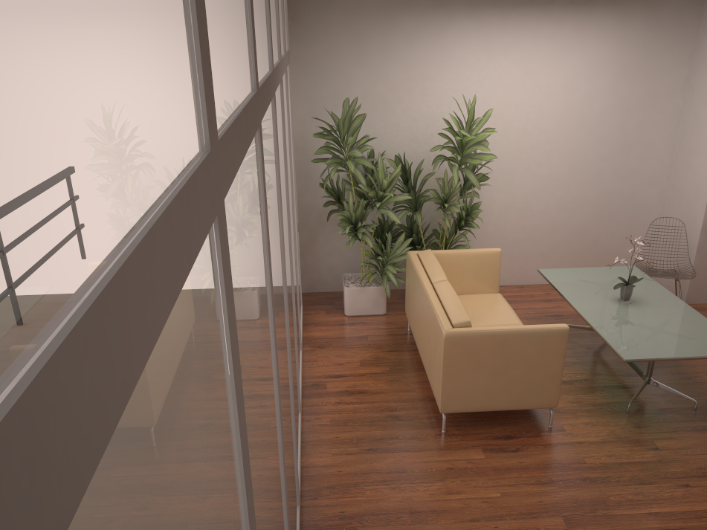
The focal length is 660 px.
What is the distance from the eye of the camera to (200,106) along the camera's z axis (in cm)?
98

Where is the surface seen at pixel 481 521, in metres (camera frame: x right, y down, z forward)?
(0.75, 1.51, 3.74)

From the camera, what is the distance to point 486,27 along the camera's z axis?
256 inches

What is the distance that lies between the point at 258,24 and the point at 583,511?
323cm

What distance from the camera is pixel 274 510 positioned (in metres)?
1.98

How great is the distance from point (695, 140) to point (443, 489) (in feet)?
15.3

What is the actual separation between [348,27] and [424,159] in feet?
4.76

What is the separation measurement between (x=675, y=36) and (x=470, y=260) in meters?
3.05

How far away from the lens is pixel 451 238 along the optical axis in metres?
6.61

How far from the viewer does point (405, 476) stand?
415 centimetres

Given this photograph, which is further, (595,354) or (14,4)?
(595,354)

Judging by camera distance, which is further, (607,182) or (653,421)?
(607,182)

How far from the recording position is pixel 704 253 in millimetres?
6635

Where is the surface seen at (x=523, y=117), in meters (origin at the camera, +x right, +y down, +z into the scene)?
(1.71, -1.47, 6.80)

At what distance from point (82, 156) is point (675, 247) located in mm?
7008

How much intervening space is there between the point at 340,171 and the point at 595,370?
288 centimetres

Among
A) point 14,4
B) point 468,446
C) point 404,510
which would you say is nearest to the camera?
point 14,4

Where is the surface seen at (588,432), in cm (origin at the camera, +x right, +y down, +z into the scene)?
(168, 119, 461)

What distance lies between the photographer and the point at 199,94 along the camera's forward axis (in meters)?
0.98

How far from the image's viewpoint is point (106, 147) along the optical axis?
52cm

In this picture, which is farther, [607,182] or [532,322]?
[607,182]

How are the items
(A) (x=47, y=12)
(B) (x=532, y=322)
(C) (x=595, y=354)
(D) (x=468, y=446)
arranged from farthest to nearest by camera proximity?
(B) (x=532, y=322) → (C) (x=595, y=354) → (D) (x=468, y=446) → (A) (x=47, y=12)

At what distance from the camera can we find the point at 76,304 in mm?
431
